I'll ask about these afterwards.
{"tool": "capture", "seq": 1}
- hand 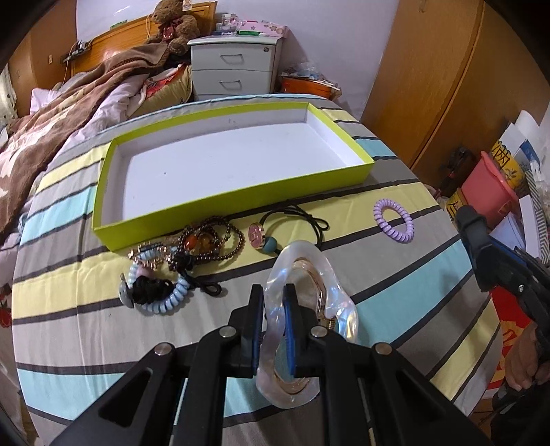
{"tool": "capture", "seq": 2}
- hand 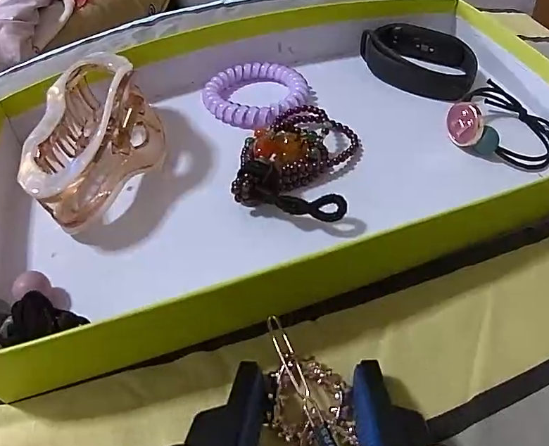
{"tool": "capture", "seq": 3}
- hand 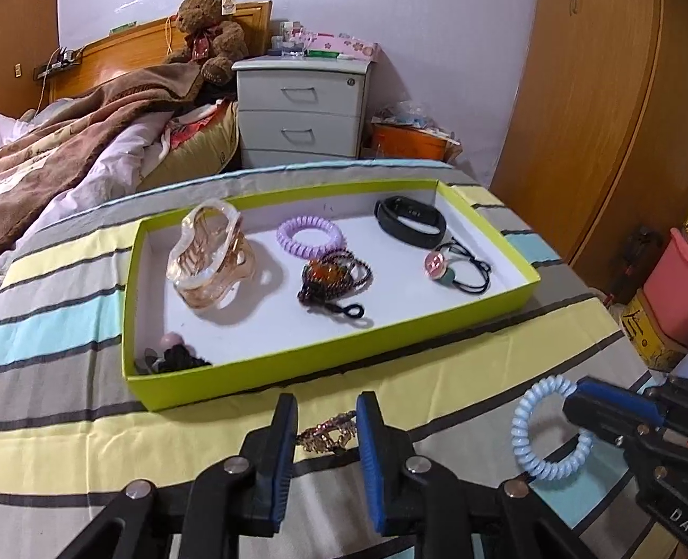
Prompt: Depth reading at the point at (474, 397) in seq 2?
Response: 11.3 cm

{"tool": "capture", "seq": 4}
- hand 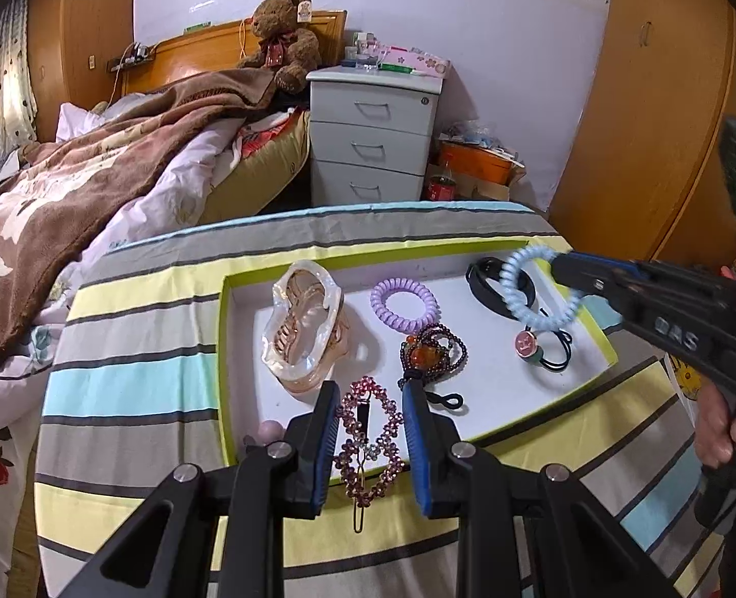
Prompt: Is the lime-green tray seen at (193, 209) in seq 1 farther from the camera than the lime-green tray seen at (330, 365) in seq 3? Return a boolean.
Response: false

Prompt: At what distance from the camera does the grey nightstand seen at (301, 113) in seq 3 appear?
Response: 89.4 cm

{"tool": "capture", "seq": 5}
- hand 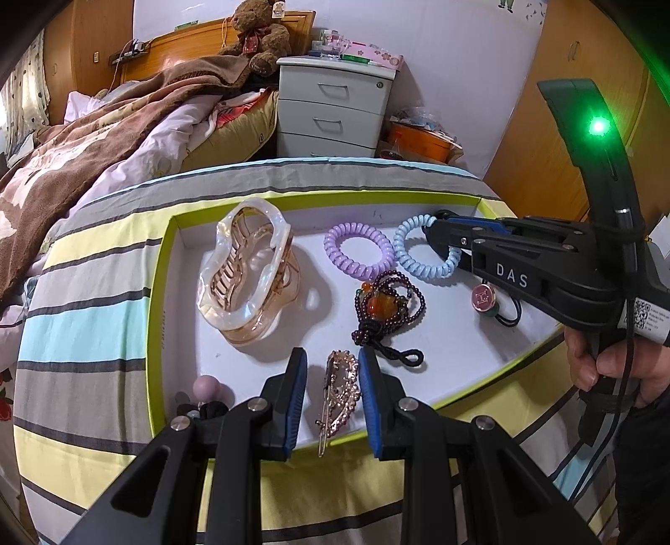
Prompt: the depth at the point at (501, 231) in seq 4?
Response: 34.1 cm

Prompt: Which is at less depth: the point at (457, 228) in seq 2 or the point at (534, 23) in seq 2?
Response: the point at (457, 228) in seq 2

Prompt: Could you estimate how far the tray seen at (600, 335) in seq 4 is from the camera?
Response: 20.3 cm

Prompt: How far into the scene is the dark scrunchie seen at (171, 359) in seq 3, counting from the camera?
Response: 14.6 cm

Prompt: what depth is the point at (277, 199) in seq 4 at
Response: 109.6 cm

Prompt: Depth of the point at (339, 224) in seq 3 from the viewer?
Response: 28.1 cm

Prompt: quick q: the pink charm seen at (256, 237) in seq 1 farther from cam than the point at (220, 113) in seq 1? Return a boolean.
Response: false

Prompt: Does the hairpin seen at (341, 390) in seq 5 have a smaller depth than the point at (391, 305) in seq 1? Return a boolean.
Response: true

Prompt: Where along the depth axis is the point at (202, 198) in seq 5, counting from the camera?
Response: 20.7 cm

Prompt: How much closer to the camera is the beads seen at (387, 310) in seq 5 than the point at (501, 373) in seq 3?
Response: 4.0 cm

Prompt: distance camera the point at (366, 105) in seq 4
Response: 80.0 cm

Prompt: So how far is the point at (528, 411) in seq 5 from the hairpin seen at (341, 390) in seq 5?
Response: 14.2 cm

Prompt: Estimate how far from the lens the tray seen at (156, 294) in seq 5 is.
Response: 11.4 cm

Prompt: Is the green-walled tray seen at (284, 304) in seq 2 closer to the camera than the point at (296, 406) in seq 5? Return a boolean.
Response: false

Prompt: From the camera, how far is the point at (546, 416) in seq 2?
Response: 10.6 cm

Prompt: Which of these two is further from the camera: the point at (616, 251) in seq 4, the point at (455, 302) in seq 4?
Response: the point at (616, 251) in seq 4

